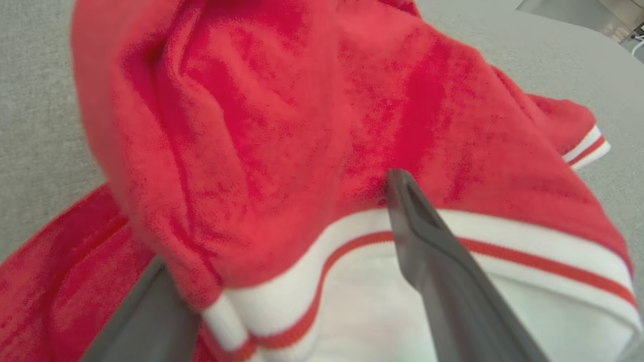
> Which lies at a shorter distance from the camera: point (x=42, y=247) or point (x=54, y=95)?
point (x=42, y=247)
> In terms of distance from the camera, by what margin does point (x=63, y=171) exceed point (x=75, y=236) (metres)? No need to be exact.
0.03 meters
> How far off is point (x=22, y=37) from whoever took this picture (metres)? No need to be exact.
0.17 meters
